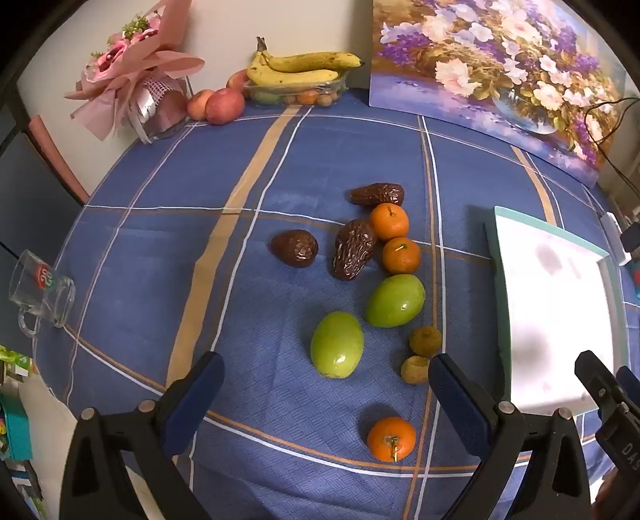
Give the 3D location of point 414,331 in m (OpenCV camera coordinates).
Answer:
(0.074, 0.041, 0.188)

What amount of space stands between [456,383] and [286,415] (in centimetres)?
14.6

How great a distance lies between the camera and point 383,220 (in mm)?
218

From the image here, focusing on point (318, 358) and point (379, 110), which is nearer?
point (318, 358)

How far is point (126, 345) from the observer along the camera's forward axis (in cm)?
20.0

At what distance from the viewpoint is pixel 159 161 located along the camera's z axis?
335mm

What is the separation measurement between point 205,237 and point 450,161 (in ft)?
1.11

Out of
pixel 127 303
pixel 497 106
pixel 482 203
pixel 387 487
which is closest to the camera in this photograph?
pixel 387 487

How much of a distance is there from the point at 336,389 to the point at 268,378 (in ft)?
0.18

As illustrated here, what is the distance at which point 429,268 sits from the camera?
8.85 inches

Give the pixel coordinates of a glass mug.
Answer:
[40, 296]

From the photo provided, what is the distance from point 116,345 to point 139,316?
50mm

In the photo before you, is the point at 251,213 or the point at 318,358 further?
the point at 251,213

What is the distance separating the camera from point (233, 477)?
0.15 m

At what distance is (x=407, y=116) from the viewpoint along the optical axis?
13.61 inches

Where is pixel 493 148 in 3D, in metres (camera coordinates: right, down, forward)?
(0.301, -0.237, 0.313)

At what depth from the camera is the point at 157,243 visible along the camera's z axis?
0.25 metres

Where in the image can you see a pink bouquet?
[128, 80]

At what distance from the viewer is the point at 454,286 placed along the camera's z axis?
8.51 inches
